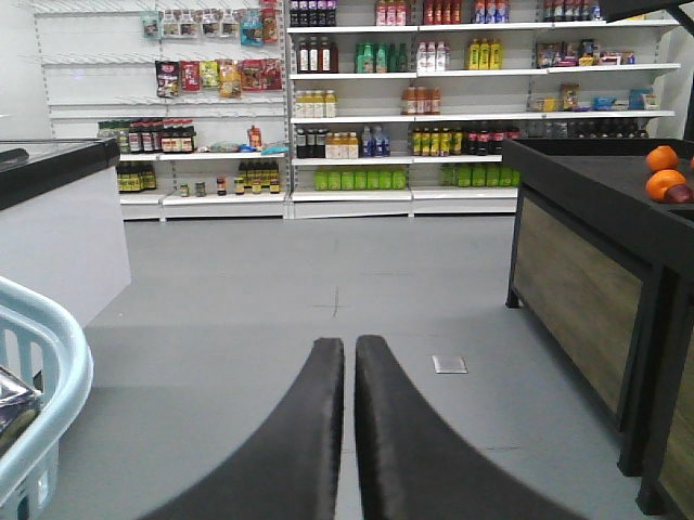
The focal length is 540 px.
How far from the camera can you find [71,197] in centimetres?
150.7

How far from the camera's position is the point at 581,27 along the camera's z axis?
3.713m

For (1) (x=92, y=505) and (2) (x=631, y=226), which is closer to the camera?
(2) (x=631, y=226)

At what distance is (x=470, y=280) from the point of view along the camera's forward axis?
9.013 feet

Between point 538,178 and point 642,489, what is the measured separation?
37.88 inches

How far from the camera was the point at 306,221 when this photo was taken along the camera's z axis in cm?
388.0

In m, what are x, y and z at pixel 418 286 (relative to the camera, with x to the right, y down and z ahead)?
(0.371, 0.220, 2.668)

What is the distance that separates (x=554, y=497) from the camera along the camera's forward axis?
1.346m

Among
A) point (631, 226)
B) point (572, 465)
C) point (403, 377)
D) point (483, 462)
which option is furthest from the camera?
point (572, 465)

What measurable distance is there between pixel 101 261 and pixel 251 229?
2.018 meters

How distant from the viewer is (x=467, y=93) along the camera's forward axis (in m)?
4.019

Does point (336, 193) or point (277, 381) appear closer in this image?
point (277, 381)

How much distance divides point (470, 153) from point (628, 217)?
9.175ft

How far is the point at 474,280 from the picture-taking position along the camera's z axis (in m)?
2.746

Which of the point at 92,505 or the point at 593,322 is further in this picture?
the point at 593,322

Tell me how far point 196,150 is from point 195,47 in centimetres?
74.4

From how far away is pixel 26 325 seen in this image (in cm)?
29.6

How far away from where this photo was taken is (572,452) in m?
1.505

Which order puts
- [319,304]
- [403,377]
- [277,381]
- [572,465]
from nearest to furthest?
[403,377] → [572,465] → [277,381] → [319,304]

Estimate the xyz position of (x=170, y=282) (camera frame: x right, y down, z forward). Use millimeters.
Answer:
(-898, 207, 2797)

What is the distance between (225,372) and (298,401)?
195.0cm

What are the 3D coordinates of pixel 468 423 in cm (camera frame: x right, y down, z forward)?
(38.3, 55.2, 164.1)

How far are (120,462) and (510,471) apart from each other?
1065 millimetres
